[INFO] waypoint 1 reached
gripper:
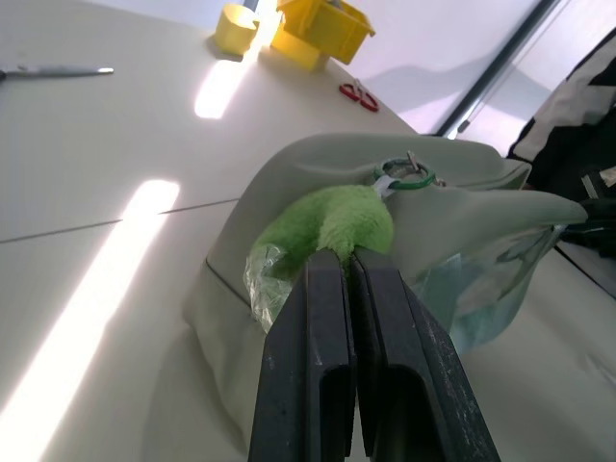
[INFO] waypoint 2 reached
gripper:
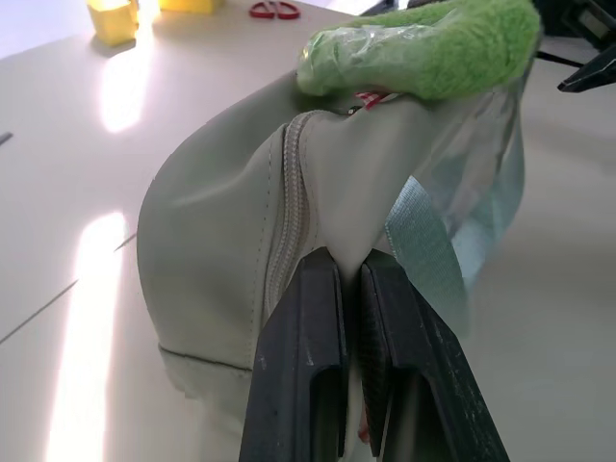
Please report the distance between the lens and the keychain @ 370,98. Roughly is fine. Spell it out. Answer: Ten centimetres
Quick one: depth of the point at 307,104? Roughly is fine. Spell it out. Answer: Fourteen centimetres
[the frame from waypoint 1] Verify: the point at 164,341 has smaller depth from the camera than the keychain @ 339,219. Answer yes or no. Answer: No
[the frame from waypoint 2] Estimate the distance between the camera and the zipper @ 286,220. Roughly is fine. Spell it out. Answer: Eleven centimetres
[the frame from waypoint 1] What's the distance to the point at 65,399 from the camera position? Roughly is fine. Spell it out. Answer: Eighteen centimetres
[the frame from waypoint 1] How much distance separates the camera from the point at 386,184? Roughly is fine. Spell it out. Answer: Fourteen centimetres
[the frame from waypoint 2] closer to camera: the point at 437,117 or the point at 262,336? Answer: The point at 262,336
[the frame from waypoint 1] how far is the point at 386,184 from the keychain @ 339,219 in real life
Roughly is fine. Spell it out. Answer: Four centimetres
